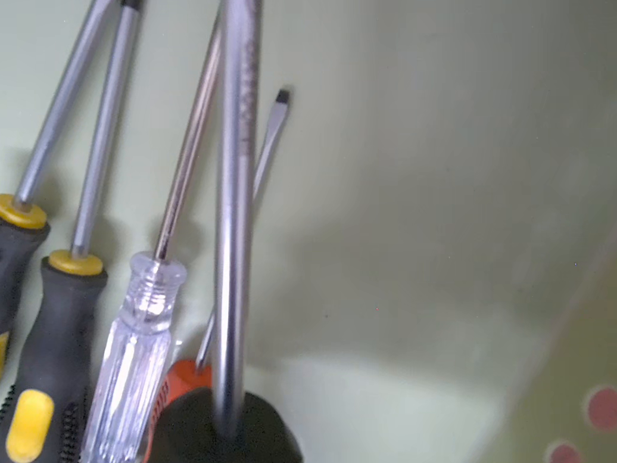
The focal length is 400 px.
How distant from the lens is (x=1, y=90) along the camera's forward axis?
102mm

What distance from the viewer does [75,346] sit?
0.345ft

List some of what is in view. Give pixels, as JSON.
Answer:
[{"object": "clear plastic-handled screwdriver", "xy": [135, 370]}]

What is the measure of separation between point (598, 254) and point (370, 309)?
5.6 centimetres

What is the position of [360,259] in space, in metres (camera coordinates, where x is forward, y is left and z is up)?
(0.115, -0.013, -0.007)

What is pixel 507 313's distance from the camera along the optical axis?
0.120 metres

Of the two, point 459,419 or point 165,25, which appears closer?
point 165,25

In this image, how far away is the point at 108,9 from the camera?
0.098 meters

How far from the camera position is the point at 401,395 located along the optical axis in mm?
123

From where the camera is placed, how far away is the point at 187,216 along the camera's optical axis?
0.111 metres

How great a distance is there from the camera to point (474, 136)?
0.111 metres

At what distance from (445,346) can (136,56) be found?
113 millimetres

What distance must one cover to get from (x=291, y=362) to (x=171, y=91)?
0.080m

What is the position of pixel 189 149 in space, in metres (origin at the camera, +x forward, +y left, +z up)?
(0.105, 0.033, 0.021)

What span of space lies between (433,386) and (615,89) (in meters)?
0.081

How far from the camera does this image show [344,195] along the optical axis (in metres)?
0.112

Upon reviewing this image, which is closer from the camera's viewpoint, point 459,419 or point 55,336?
point 55,336
